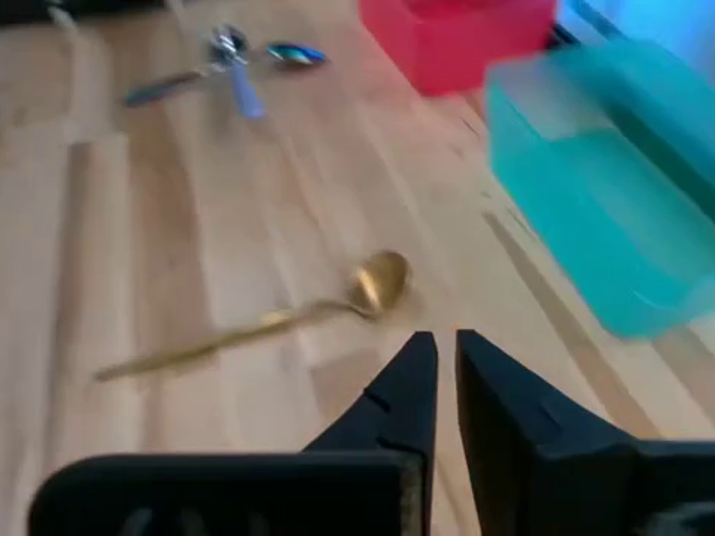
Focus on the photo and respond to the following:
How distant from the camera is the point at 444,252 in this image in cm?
29.9

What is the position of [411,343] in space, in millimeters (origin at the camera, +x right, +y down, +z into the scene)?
(11, 15, 96)

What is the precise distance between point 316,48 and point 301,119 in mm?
111

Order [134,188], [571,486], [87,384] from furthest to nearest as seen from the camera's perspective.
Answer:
[134,188] > [87,384] > [571,486]

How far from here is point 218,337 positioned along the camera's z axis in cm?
27.6

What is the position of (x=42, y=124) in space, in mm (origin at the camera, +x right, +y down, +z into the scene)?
(-254, -116, 412)

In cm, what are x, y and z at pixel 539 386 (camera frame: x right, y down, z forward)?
(2.9, 1.9, 7.3)

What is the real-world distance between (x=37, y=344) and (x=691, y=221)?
40.1 centimetres

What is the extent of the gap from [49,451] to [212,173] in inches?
7.90

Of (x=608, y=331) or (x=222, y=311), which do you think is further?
(x=222, y=311)

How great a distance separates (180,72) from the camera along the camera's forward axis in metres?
0.448

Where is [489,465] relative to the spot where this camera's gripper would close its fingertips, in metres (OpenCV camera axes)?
(0.001, 0.012, -0.033)

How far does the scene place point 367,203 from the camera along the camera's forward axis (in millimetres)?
331

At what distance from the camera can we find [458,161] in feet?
1.146

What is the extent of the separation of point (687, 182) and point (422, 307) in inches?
7.99

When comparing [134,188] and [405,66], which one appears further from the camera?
[405,66]

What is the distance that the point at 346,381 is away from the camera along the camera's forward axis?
253 mm

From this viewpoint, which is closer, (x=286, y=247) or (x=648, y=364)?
(x=648, y=364)

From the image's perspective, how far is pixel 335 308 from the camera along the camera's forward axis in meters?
0.281

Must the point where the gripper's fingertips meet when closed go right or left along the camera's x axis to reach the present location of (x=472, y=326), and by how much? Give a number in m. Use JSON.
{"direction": "right", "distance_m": 0.045}

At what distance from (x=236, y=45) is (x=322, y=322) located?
31.8 cm

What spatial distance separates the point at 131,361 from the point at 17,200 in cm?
17.4

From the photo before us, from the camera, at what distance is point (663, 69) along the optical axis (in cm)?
30.0

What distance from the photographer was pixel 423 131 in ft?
1.226

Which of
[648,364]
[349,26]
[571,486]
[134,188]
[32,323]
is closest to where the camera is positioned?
[571,486]

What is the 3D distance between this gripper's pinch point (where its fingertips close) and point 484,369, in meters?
0.027

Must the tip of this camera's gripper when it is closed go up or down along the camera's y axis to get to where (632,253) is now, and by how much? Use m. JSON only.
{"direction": "up", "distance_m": 0.025}
